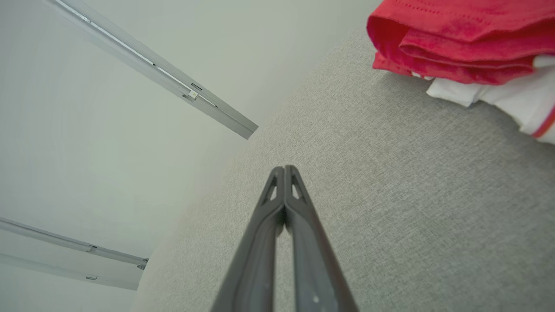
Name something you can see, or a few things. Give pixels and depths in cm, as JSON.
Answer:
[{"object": "garment", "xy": [455, 39], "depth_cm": 11.9}, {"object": "white fabric", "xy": [512, 95], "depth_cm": 12.1}]

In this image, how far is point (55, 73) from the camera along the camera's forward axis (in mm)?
578

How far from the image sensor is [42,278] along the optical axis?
0.759 meters

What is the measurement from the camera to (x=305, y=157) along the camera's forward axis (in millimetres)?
250

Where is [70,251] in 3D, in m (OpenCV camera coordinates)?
(-1.013, 0.467, 0.998)

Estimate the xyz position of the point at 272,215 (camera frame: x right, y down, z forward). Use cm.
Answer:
(-0.2, 2.1, 7.5)

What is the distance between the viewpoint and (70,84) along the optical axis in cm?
60.2

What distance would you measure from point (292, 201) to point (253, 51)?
63.7 centimetres

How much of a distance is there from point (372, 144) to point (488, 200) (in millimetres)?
88

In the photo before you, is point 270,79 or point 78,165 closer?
point 270,79

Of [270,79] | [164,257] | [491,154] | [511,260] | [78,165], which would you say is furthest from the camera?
[78,165]

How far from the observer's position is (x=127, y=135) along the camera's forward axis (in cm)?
73.0

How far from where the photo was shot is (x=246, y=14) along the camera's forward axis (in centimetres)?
56.6

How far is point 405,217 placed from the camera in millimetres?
144

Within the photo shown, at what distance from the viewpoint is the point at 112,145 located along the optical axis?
74.3 cm

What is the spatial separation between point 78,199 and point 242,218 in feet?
3.189

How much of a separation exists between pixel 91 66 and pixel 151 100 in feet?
0.572

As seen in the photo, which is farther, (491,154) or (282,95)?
(282,95)
